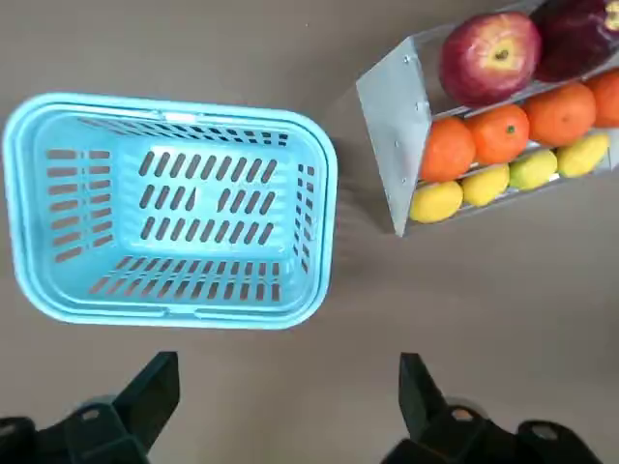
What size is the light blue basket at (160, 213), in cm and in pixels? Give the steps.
Real size ≈ 32.2 cm
Edges: (9, 205), (332, 219)
Apparent size = √((332 - 9)² + (219 - 205)²) = 323 px
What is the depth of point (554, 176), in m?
0.599
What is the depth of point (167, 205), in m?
0.552
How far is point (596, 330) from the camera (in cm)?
67.0
